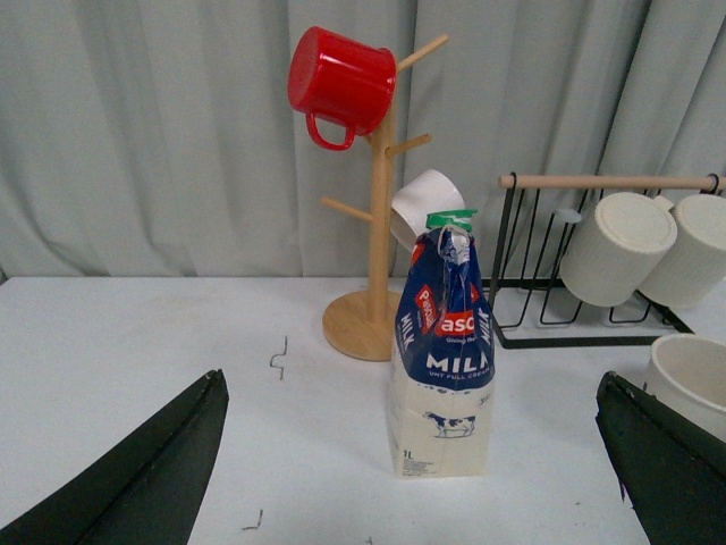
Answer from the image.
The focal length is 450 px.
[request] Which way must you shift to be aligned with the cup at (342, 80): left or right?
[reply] left
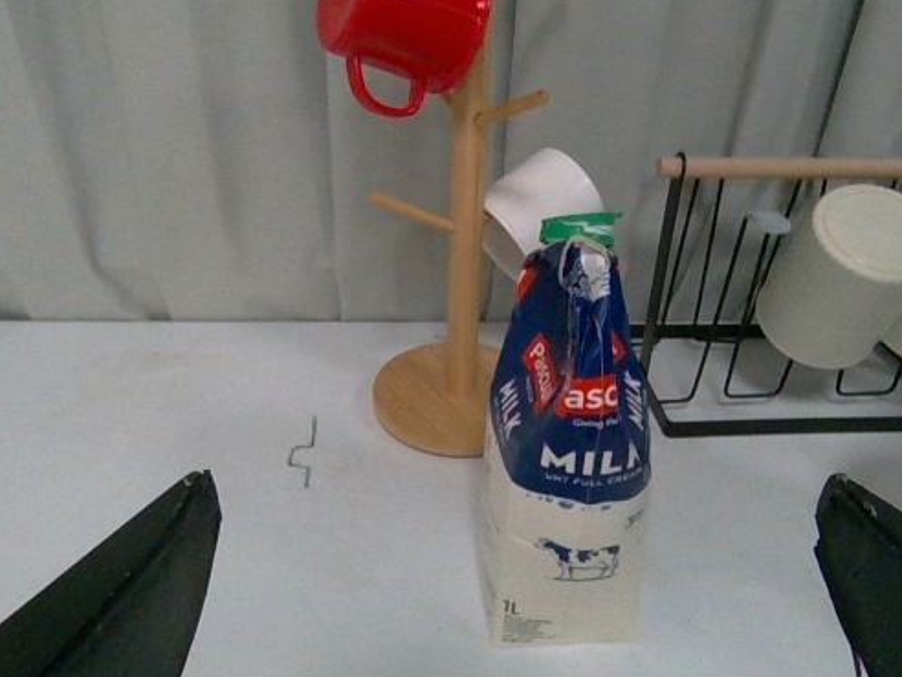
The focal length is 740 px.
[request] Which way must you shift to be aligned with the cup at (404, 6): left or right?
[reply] left
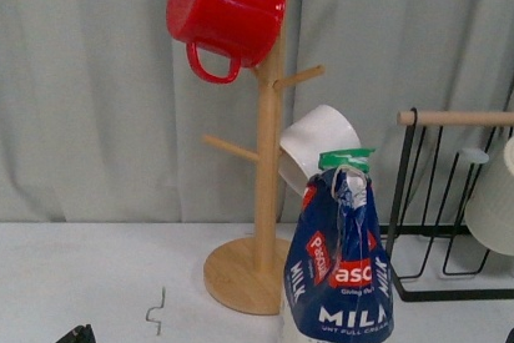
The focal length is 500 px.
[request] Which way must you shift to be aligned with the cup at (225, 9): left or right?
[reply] left
